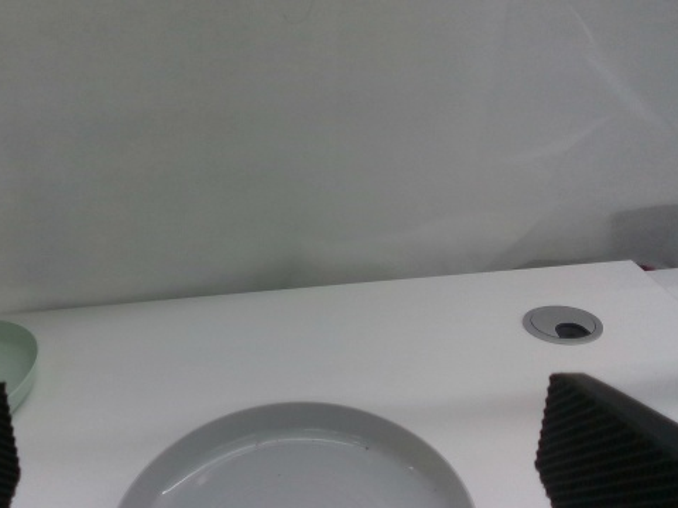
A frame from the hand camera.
What is the lateral distance, with direction, from the gripper tips to the round grey grommet? Give it in centimeters. No need to be exact. Number only. Use signs: + is right.
+23
From this vantage point, how far off is the round grey grommet? Give it in centimeters. No need to be exact. Number only.
50
